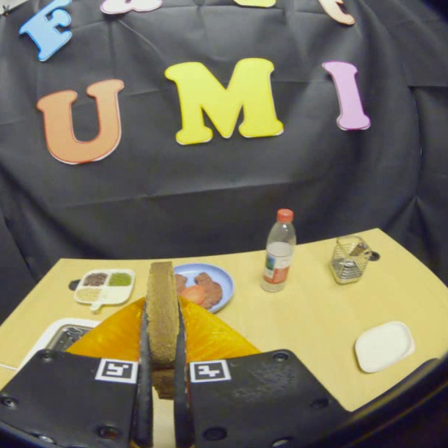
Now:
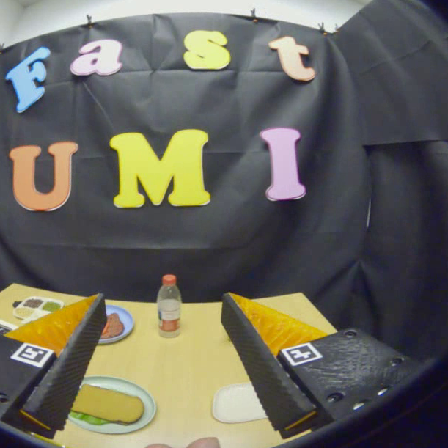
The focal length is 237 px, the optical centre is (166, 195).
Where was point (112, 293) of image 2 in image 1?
[188, 250]
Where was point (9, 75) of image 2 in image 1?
[23, 28]
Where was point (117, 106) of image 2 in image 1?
[166, 38]
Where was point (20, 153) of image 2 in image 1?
[50, 102]
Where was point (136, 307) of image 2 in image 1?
[225, 261]
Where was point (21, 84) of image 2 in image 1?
[40, 34]
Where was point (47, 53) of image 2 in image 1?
[67, 0]
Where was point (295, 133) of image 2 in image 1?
[352, 68]
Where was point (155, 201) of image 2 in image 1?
[225, 133]
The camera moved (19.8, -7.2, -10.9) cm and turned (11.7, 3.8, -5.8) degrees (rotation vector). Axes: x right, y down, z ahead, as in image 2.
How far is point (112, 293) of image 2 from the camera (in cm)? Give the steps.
Same point in image 1: (188, 250)
Lens distortion: too large to triangulate
Depth ≈ 86.2 cm
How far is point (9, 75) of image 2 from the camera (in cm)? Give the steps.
Same point in image 1: (23, 28)
Lens distortion: too large to triangulate
Depth ≈ 82.5 cm
